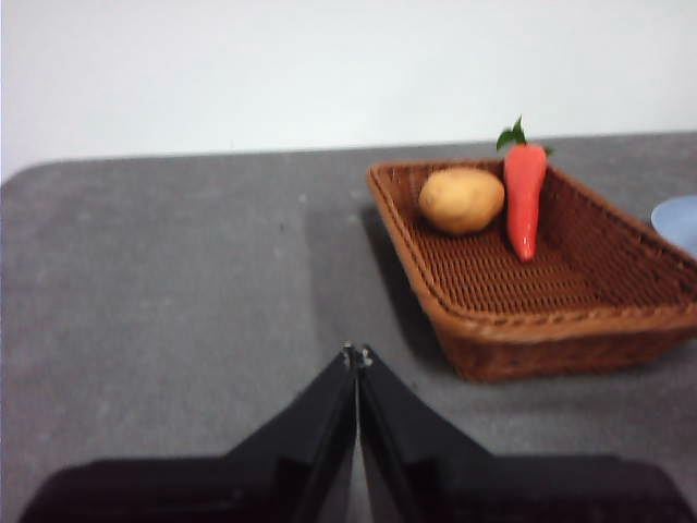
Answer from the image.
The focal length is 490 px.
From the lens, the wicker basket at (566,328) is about 10.5 inches away.
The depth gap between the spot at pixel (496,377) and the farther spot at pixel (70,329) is 1.9 inches.
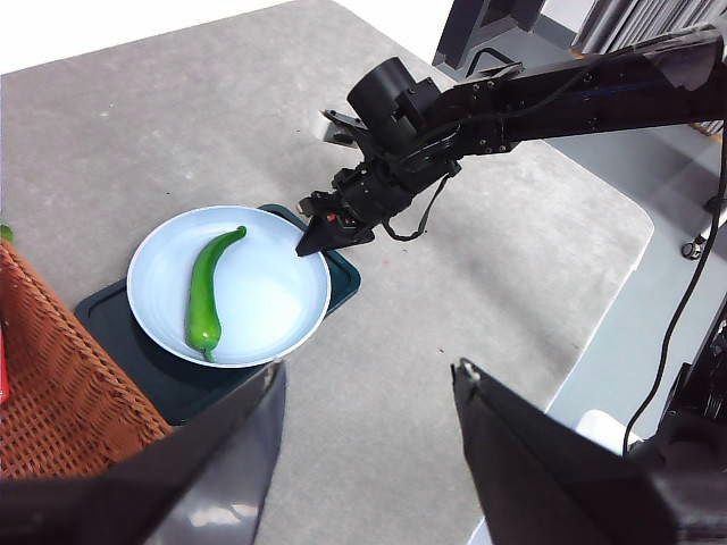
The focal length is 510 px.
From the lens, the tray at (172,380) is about 18.9 inches away.
